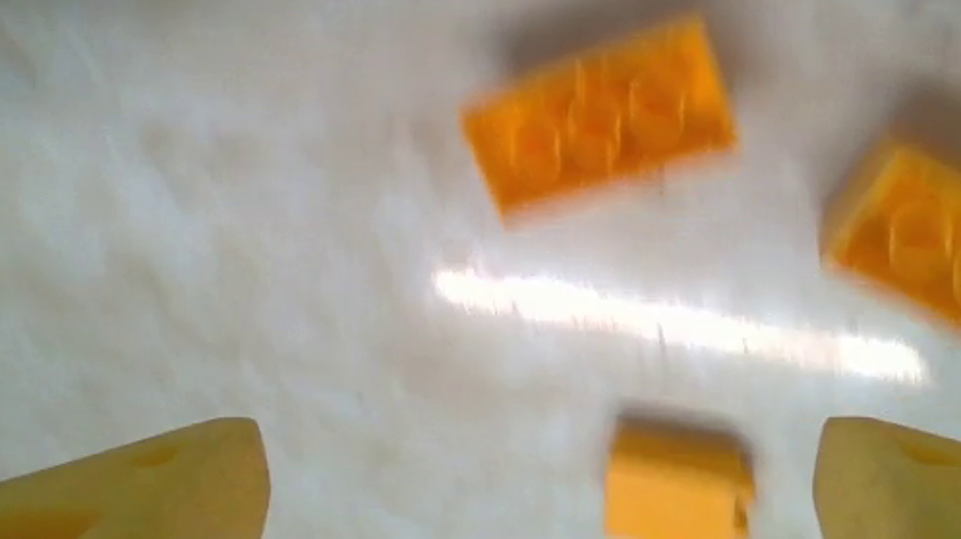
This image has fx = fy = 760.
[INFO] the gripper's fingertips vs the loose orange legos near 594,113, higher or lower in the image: Lower
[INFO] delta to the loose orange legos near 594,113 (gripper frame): Right by 1.4 cm / up by 0.5 cm / forward by 10.2 cm
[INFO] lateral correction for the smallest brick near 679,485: Right by 4.1 cm
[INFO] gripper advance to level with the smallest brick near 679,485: 8.8 cm
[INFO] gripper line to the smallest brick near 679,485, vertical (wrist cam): Down by 10.5 cm
